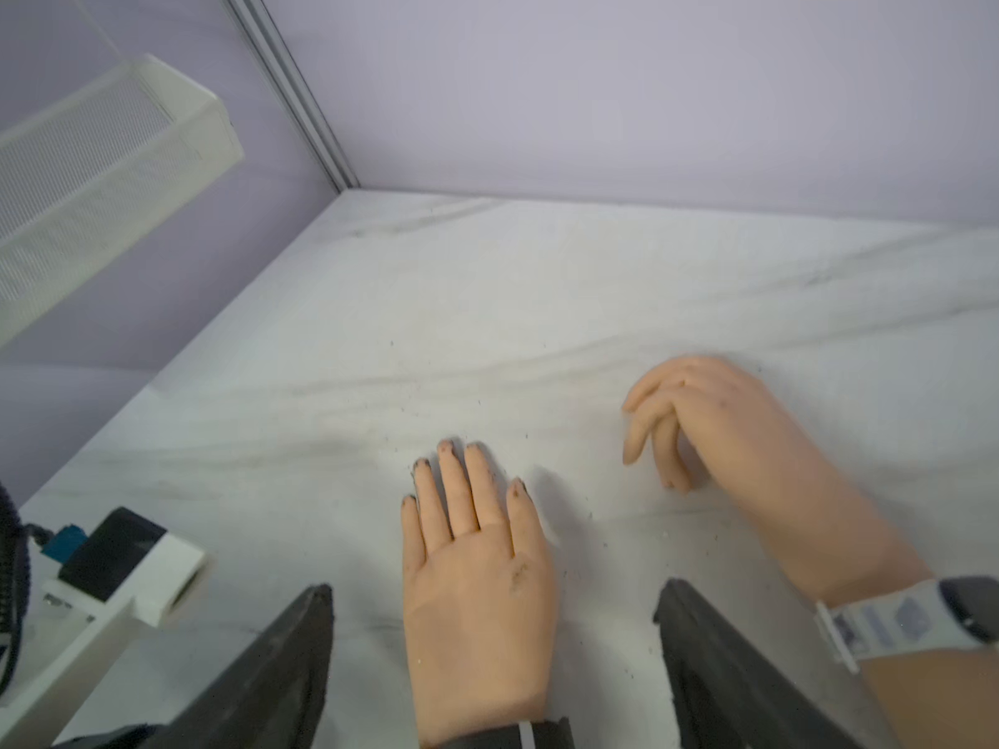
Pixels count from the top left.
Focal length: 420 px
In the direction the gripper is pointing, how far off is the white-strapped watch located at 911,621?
0.026 m

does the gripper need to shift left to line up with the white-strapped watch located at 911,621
no

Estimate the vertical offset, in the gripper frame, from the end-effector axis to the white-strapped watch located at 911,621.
down 0.042 m

